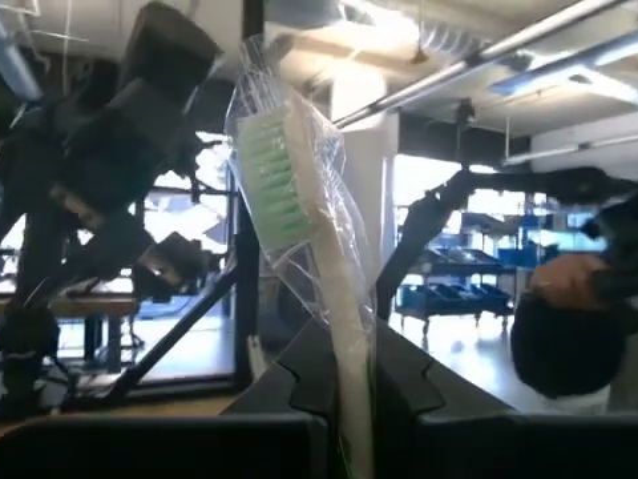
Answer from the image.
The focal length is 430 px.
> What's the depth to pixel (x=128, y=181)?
27.7 centimetres.
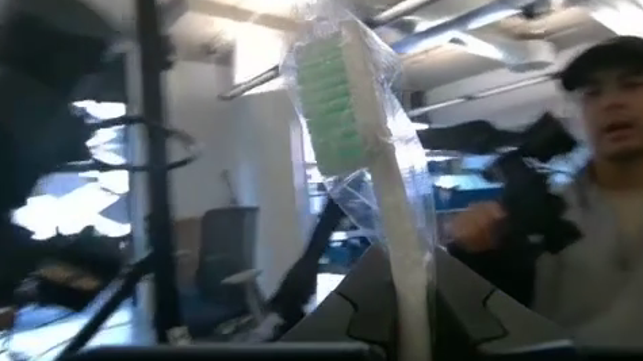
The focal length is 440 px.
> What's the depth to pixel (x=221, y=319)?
249.9 centimetres.
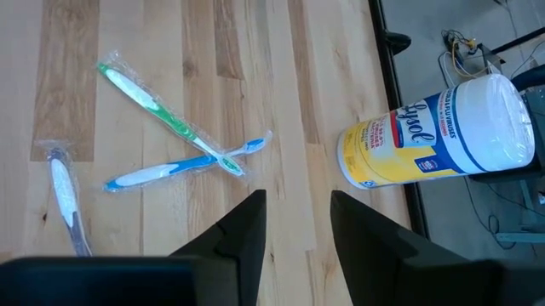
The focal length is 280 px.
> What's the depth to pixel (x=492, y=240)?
244.3 centimetres.
